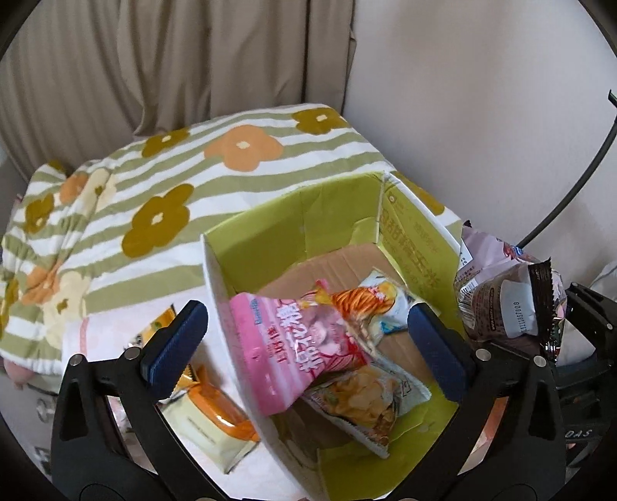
measured depth of the spot at pixel 395,196: 30.5 centimeters.
Euclidean the spot at pixel 137,280–the spot at pixel 153,175: 48.8 centimeters.
depth reading for the spot at pixel 153,175: 78.1 centimeters.
measured depth of the spot at pixel 227,163: 74.1 centimeters.
distance from camera to the spot at pixel 137,280: 50.1 centimeters.
range to the spot at pixel 169,236: 58.5 centimeters.
nearest pick (the spot at pixel 208,424, the spot at pixel 239,63): The spot at pixel 208,424.
